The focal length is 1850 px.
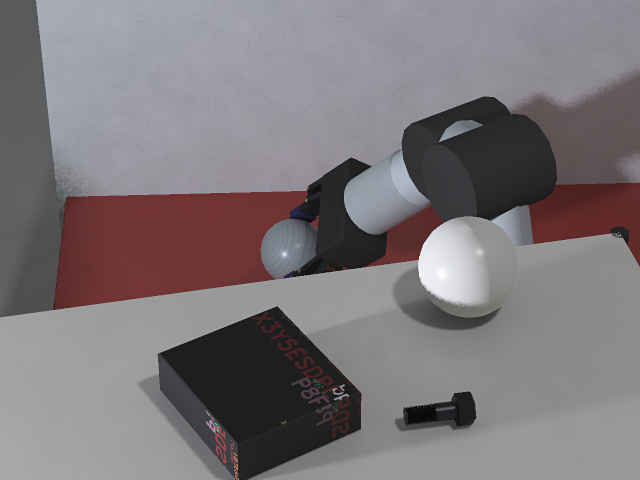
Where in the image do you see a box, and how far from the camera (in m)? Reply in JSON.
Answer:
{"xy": [259, 393], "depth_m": 0.957}

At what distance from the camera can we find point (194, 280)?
6.739ft

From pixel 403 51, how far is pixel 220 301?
1058 millimetres

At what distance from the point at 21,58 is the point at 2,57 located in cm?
4.0

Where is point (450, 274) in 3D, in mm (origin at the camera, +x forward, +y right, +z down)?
(1013, 71, 19)

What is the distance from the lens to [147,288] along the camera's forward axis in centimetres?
204.3

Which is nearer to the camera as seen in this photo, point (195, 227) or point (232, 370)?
point (232, 370)

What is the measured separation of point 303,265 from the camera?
1.857m

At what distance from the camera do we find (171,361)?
97.7cm

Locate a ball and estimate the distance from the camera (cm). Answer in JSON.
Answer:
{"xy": [288, 247], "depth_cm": 185.3}

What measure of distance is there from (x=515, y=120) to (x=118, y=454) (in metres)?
0.645

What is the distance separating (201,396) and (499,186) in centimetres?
57.4

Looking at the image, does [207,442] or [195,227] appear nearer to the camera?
[207,442]

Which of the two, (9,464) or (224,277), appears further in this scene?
(224,277)

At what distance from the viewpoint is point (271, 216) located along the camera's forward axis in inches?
84.58

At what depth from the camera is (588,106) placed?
213.2 centimetres

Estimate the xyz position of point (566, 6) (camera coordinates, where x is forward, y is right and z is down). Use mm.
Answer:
(2050, 273, -259)

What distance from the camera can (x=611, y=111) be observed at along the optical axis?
2138mm

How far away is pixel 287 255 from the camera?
1.853 m
